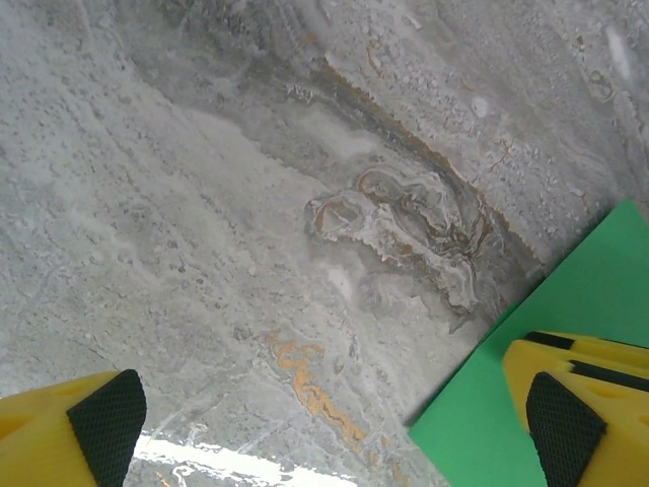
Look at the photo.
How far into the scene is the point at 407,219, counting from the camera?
As far as I can tell, the point at 407,219 is 191 mm from the camera.
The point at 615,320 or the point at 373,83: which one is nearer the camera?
Measured from the camera, the closer of the point at 615,320 and the point at 373,83 is the point at 373,83.
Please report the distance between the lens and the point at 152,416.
The distance between the camera and the point at 152,416 comes out to 153 mm.
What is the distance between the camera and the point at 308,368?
As far as I can tell, the point at 308,368 is 176 mm from the camera.
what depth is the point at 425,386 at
The z-distance from the camera to the point at 425,386 is 200 mm.
